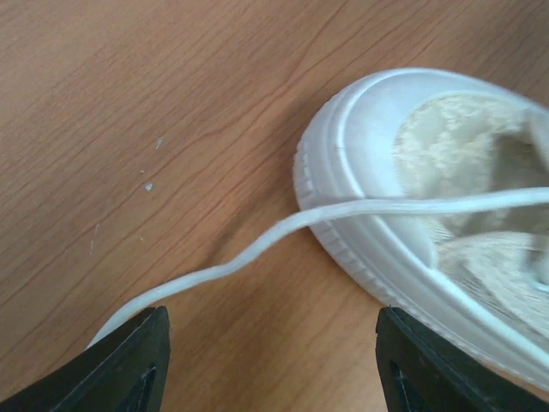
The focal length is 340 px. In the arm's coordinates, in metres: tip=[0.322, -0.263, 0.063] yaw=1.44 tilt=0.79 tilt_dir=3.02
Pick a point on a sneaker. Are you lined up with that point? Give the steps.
Sneaker: pixel (413, 133)
Where the gripper would land if lowered straight down: (275, 330)
Error right in the image ≈ 0.049 m
Error up in the image ≈ 0.063 m
Image right, in the arm's axes = (cos(yaw), sin(yaw)) = (cos(1.44), sin(1.44)) = (0.130, 0.991)
Image up, in the arm's axes = (-sin(yaw), cos(yaw)) = (-0.991, 0.130)
Move = error right * image right + error up * image up = 0.049 * (0.130, 0.991) + 0.063 * (-0.991, 0.130) = (-0.056, 0.057) m
New position = tip + move = (0.322, -0.263) + (-0.056, 0.057) = (0.266, -0.206) m
Length of the move = sqrt((-0.056)^2 + 0.057^2) = 0.080 m
Lined up (within 0.02 m)? 0.080 >= 0.02, so no
